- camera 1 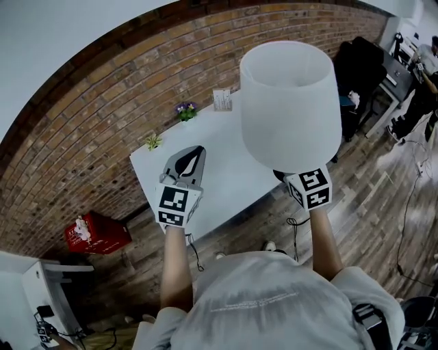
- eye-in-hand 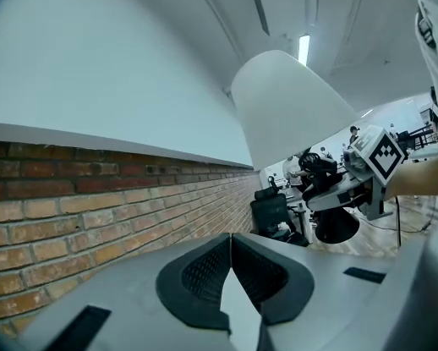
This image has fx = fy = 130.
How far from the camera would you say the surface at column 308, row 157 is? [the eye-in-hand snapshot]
0.22 m

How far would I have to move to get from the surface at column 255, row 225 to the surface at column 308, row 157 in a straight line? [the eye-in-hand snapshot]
1.62 m

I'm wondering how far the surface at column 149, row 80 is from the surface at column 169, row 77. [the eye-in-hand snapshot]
0.22 m

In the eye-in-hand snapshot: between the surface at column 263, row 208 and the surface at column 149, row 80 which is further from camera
the surface at column 263, row 208

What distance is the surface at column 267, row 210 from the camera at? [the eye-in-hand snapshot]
1.63 m

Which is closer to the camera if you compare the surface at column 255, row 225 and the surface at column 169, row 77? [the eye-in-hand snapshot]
the surface at column 169, row 77

